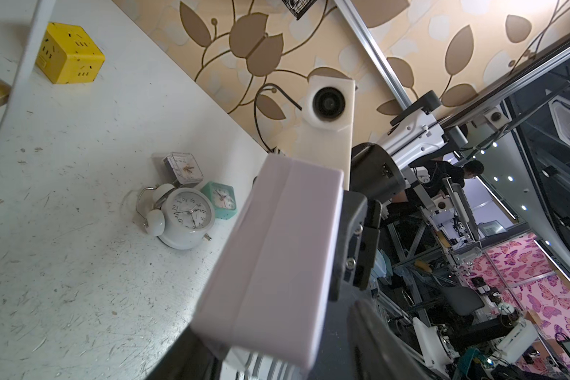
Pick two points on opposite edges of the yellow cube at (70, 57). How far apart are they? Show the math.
True span: about 8.7 cm
Endpoints: (62, 83), (80, 27)
Apparent span = sqrt((80 - 62)^2 + (83 - 27)^2) = 59 px
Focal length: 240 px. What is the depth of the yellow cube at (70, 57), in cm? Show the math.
Distance from the camera = focal length * true span / apparent span = 240 * 8.7 / 59 = 35.4 cm
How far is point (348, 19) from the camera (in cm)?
61.1
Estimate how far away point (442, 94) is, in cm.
72.1
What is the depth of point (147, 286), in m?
0.324
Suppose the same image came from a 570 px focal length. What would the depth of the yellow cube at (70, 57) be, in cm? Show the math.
Distance from the camera = focal length * true span / apparent span = 570 * 8.7 / 59 = 84.1 cm
